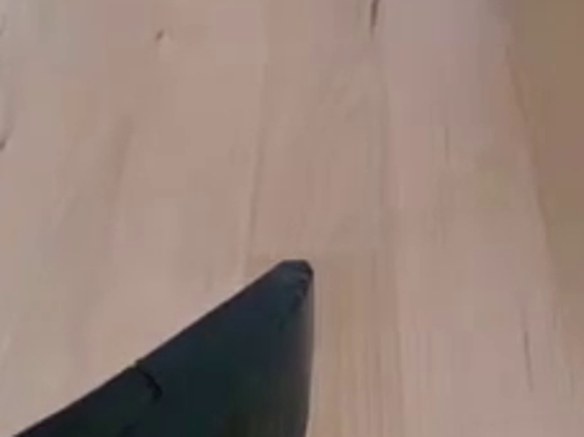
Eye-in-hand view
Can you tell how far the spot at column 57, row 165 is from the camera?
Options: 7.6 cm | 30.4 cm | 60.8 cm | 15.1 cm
30.4 cm
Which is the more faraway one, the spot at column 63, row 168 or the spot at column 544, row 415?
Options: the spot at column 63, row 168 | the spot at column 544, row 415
the spot at column 63, row 168
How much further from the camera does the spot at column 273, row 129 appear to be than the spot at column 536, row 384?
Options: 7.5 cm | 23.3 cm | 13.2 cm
7.5 cm
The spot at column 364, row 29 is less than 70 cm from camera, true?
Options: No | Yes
Yes
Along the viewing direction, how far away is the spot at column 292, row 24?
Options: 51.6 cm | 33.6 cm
33.6 cm
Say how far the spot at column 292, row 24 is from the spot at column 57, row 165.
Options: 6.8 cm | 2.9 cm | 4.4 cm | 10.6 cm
10.6 cm
